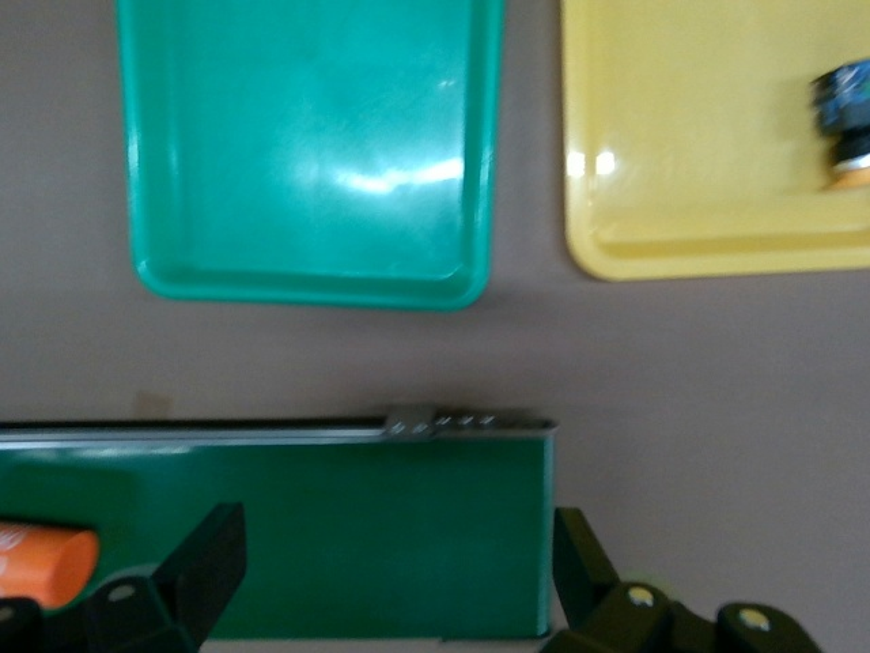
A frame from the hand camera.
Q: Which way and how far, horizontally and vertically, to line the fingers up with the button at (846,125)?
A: 279 mm to the right; 171 mm up
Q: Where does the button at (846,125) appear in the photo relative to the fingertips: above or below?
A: above
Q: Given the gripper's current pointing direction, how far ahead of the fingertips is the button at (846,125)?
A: roughly 195 mm
